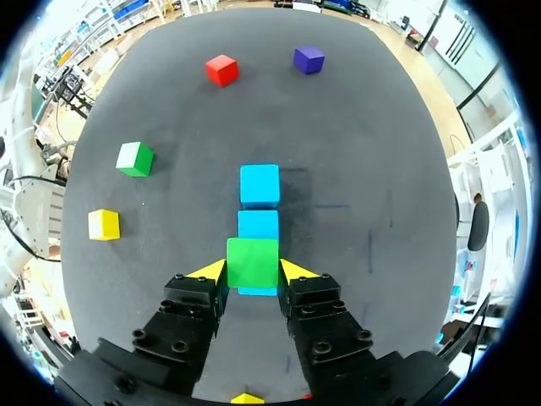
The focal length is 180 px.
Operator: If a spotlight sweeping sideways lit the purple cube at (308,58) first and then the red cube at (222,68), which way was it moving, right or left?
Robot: left
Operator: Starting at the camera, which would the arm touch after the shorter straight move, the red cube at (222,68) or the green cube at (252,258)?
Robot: the green cube
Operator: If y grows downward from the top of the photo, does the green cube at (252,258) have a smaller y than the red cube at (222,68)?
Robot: no
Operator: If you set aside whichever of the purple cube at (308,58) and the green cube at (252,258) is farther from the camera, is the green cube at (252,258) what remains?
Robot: yes
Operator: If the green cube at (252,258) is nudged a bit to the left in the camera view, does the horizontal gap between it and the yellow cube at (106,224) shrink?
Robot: yes
